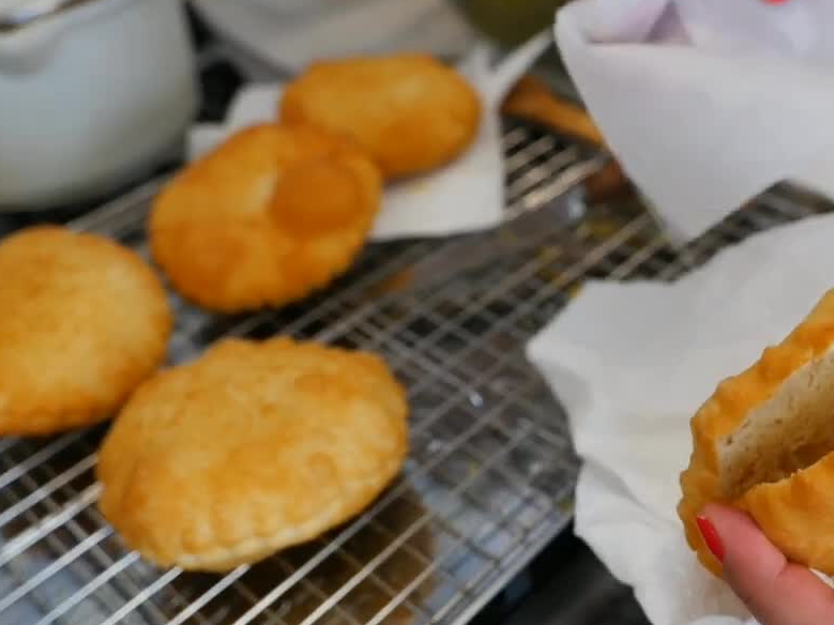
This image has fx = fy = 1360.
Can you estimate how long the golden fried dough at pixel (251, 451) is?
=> around 0.103 meters
